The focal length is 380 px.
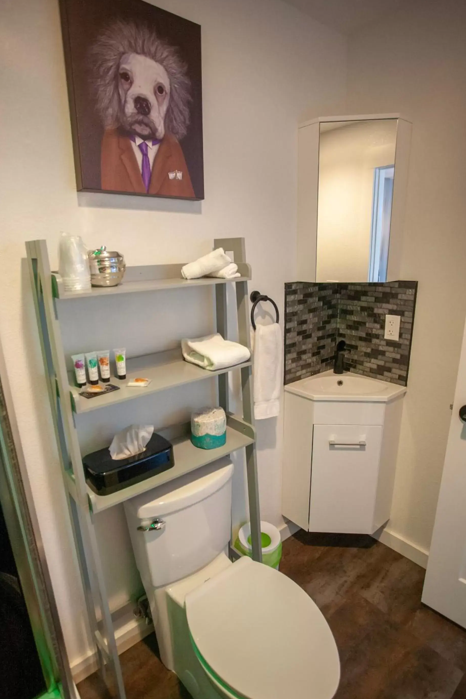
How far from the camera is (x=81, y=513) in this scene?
44.1 inches

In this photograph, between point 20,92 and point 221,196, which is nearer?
point 20,92

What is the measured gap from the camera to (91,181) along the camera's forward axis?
3.61 ft

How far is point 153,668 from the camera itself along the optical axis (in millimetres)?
1478

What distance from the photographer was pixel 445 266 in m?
1.63

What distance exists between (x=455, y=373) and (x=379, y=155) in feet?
3.21

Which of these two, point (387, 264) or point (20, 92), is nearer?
point (20, 92)

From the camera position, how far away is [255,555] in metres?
1.59

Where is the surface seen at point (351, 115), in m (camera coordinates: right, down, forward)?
(0.48, -0.95, 1.57)

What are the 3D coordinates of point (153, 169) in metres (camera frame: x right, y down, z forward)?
(-0.26, -0.58, 1.22)

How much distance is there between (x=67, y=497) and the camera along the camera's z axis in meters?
1.28

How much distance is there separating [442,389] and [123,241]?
1.49m

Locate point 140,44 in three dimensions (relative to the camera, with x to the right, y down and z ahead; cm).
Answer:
(-28, -91, 114)

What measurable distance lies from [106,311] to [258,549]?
1.13 metres

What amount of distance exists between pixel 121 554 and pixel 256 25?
208cm

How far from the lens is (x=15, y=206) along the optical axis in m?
1.04

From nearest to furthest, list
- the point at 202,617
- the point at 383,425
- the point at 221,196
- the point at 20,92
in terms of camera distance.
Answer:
1. the point at 20,92
2. the point at 202,617
3. the point at 221,196
4. the point at 383,425

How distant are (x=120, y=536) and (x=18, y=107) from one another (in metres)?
1.42

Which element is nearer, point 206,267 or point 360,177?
point 206,267

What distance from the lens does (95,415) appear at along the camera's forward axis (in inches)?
50.3

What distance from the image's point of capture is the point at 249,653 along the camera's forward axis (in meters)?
1.08

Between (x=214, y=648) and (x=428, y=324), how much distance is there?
1486 millimetres

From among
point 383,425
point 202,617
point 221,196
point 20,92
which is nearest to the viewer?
point 20,92
